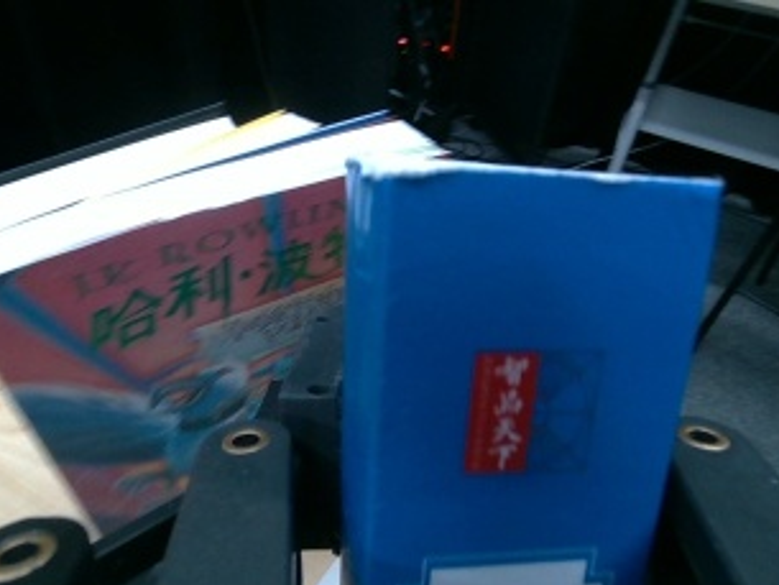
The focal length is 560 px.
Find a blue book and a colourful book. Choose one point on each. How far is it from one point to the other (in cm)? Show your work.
Blue book: at (529, 384), depth ~ 5.7 cm
Colourful book: at (146, 346), depth ~ 19.6 cm
Gap across the image ~ 10.1 cm
Depth gap = 19.6 - 5.7 = 13.9 cm
Straight-line distance = sqrt(gap across the image**2 + depth gap**2) = sqrt(10.1**2 + 13.9**2) = 17.2 cm
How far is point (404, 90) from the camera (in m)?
1.803
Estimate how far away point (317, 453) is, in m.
0.078
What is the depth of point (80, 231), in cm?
16.1
